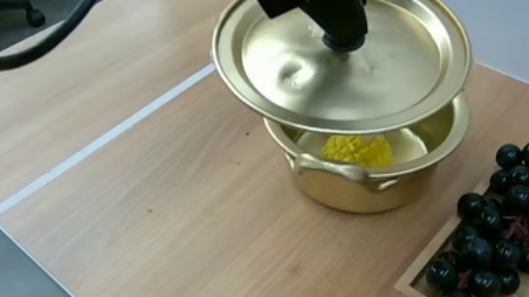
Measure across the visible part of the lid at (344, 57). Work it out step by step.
Real size ≈ 17.0 cm
Endpoints: (224, 79), (465, 35)
Size in pixels = sqrt((465 - 224)^2 + (79 - 35)^2) = 245 px
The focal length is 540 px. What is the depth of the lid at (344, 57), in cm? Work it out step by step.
Depth = focal length * real size / size in pixels = 540 * 17.0 / 245 = 37.5 cm
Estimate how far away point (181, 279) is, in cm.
40.3
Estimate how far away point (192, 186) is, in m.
0.47
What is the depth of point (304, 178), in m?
0.43
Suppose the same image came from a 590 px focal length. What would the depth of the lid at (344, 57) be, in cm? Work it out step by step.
Depth = focal length * real size / size in pixels = 590 * 17.0 / 245 = 40.9 cm
